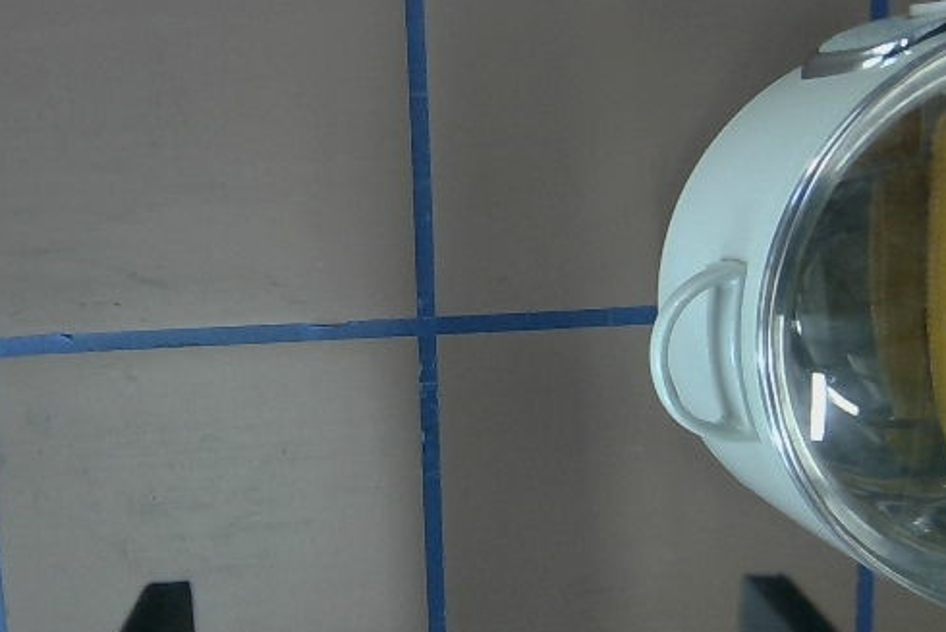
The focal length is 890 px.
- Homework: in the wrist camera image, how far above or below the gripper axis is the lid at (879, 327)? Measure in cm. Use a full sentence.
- The TCP, moving up or down in the tool frame to center on the lid at (879, 327), needs to go 0.5 centimetres up.
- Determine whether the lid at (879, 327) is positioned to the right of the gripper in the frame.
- yes
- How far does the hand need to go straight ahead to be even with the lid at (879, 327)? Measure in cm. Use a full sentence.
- Along the tool axis, the lid at (879, 327) sits beyond the tool tip by 26.8 centimetres.
